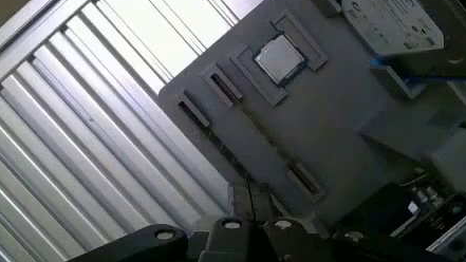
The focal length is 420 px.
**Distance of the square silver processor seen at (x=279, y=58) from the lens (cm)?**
Around 35.6cm.

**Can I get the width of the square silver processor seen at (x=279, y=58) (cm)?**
It's about 3.2cm across.

